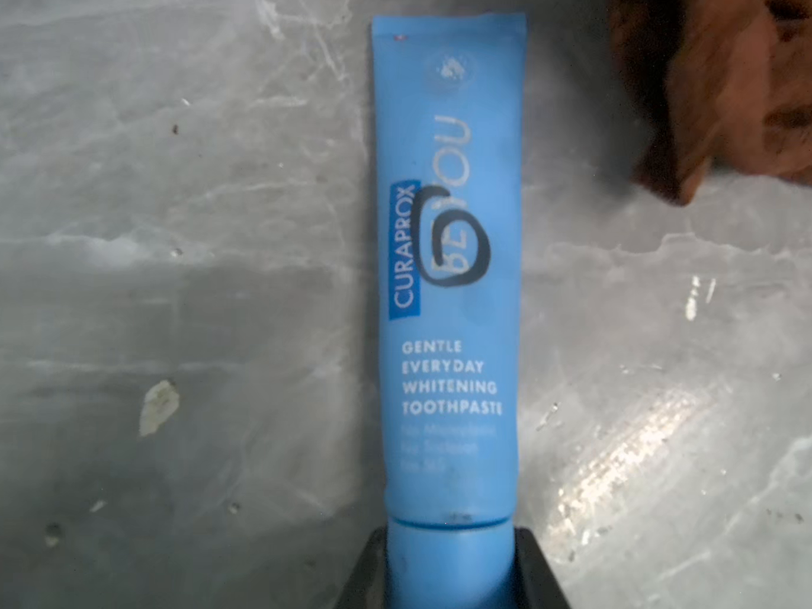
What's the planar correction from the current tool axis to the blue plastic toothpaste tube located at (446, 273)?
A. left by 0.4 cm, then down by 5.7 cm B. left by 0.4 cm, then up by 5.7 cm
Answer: B
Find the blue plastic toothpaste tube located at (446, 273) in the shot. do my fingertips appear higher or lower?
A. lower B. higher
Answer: A
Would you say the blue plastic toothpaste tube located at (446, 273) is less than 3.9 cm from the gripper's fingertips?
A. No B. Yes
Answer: A
